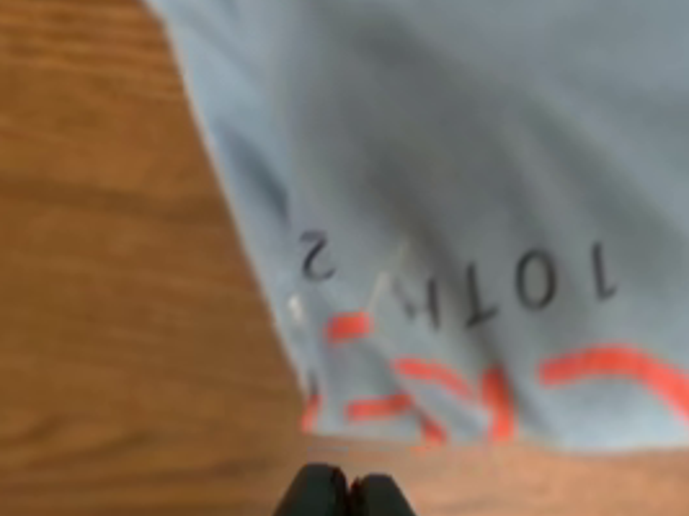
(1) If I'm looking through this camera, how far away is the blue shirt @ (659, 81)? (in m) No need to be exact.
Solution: 0.18 meters.
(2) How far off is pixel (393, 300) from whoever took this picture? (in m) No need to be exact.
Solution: 0.22 meters.
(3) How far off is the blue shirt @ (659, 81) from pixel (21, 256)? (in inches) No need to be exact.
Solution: 8 inches.
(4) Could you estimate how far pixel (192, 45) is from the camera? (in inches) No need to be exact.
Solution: 9 inches.
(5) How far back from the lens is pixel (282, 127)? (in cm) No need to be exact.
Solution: 22 centimeters.
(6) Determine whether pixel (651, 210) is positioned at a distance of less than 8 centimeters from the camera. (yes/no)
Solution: No.
